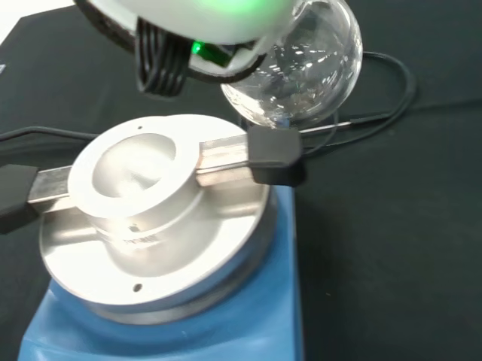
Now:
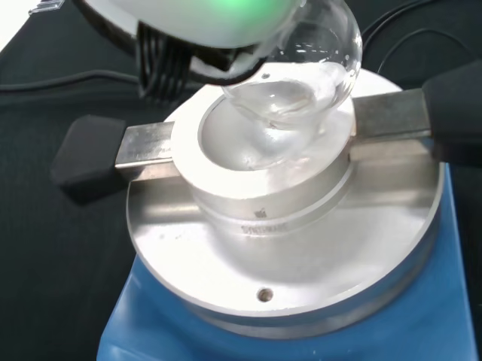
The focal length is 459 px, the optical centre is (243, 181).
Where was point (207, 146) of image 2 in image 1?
[97, 182]
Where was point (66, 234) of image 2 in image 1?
[1, 268]
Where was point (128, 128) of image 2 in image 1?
[39, 172]
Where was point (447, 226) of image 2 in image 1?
[284, 231]
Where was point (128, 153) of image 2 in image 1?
[38, 191]
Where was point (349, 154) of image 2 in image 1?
[197, 181]
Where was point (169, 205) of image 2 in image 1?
[73, 230]
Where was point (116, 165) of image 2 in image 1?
[28, 200]
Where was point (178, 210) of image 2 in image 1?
[79, 233]
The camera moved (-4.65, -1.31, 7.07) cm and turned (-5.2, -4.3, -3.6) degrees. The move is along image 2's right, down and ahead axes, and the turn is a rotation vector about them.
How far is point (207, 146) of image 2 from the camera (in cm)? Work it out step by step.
In image 1: (97, 182)
Lens distortion: small
Without the rotation = (97, 182) rotated by (5.2, 4.3, 3.6) degrees = (135, 133)
Parallax in x = 135 - 207 = -72 px
Pixels from centre = 135 - 243 = -108 px
Depth = (focal length * move right - pixels from centre * move ahead) / parallax = (459 * (-4.65) - (-108) * 7.07) / (-72) = (-2134.35 - (-763.56)) / (-72) = -1370.79 / (-72) = 19.0 cm
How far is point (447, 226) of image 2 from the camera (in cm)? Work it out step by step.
In image 1: (284, 231)
Lens distortion: small
Without the rotation = (284, 231) rotated by (5.2, 4.3, 3.6) degrees = (317, 193)
Parallax in x = 317 - 447 = -130 px
Pixels from centre = 317 - 243 = 74 px
Depth = (focal length * move right - pixels from centre * move ahead) / parallax = (459 * (-4.65) - 74 * 7.07) / (-130) = (-2134.35 - 523.18) / (-130) = -2657.53 / (-130) = 20.4 cm
